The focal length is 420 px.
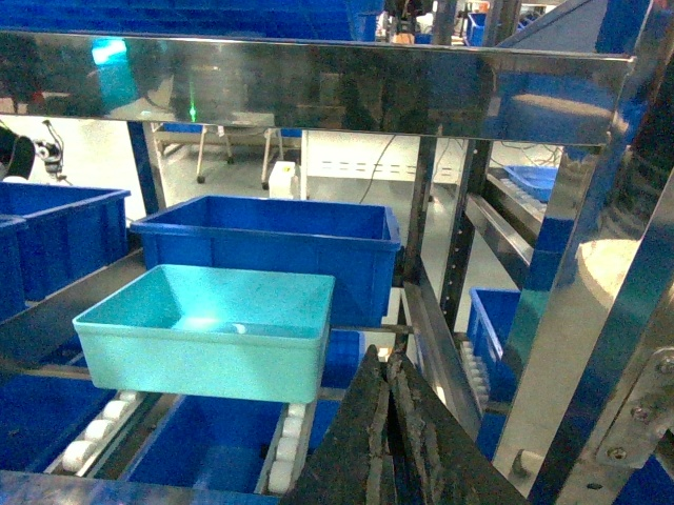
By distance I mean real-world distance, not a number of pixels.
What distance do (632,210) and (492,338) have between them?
0.861 meters

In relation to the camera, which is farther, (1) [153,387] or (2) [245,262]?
(2) [245,262]

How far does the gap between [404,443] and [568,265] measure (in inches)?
7.35

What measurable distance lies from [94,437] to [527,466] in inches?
18.14

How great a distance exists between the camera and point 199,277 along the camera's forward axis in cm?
74.2

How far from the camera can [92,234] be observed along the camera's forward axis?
949mm

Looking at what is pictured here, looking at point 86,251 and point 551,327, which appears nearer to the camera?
point 551,327

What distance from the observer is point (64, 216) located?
0.848 m

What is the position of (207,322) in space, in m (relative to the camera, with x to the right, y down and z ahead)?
(-0.244, 0.107, 0.756)

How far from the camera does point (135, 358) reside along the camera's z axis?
21.28 inches

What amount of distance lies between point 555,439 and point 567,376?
0.222 ft

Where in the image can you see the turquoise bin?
(211, 326)

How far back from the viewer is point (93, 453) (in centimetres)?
47.1

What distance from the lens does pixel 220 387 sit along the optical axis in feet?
1.803

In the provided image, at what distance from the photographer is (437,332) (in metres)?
0.714

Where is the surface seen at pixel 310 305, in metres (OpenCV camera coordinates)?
(-0.060, 0.075, 0.739)

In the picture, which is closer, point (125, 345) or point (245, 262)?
point (125, 345)

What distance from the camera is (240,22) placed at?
0.879 ft
